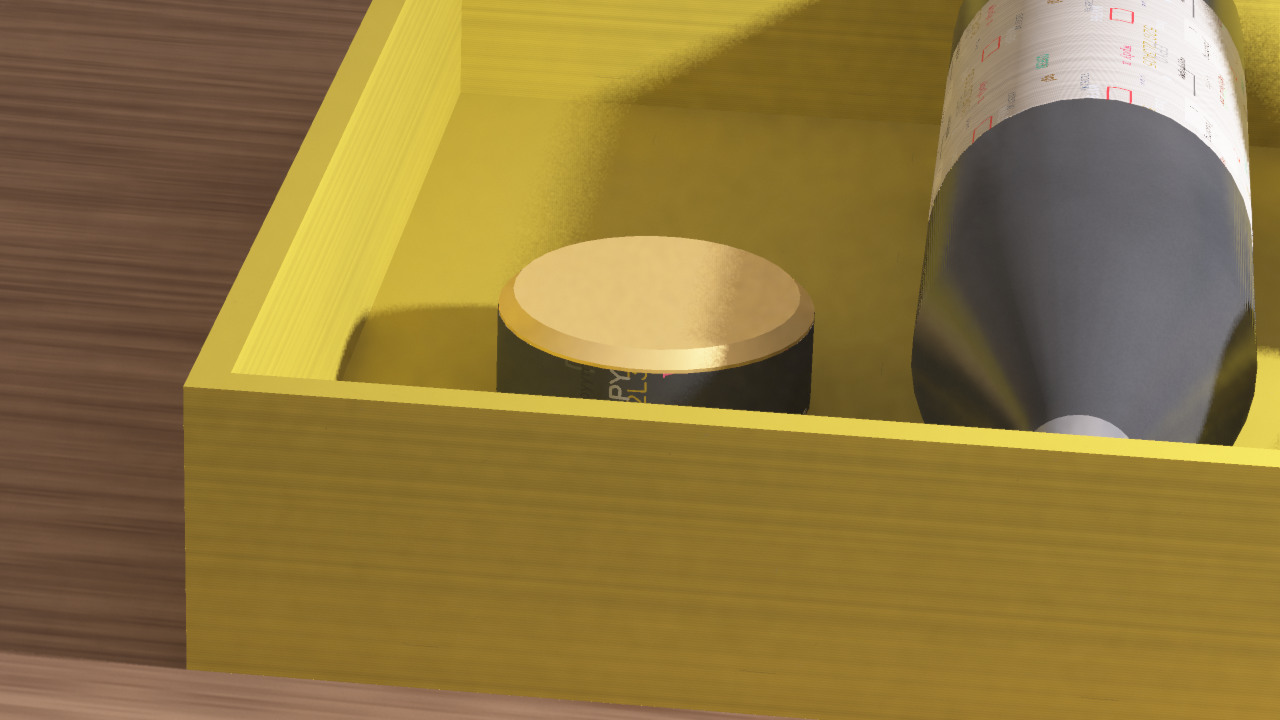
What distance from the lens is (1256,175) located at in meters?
1.389

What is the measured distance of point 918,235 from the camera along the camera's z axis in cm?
133.6

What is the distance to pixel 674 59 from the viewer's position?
142.1 centimetres

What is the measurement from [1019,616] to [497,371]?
0.211 metres

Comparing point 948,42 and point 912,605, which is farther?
point 948,42

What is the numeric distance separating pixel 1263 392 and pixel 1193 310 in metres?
0.128

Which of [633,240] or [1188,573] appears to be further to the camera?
[633,240]

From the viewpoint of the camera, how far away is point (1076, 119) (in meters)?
1.184

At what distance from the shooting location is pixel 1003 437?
3.405 ft

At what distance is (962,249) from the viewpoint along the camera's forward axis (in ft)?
3.730

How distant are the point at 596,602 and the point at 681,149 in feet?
1.166

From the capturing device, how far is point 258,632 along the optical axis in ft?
3.524

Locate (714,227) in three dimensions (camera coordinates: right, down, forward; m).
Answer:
(0.022, -0.039, 1.337)

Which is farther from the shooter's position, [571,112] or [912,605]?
[571,112]

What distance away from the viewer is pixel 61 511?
1.157 meters

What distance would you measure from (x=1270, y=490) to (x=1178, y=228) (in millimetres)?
118

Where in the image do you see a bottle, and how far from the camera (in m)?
[1091, 224], 1.123 m

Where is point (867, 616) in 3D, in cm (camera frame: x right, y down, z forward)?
(5.3, 6.0, 105.5)
